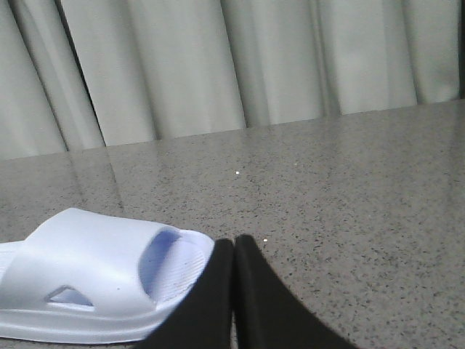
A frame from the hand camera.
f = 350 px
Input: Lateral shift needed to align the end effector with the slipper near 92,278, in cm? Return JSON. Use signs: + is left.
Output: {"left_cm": 8.7}
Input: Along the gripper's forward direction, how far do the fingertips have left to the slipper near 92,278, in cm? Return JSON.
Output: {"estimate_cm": 8.4}
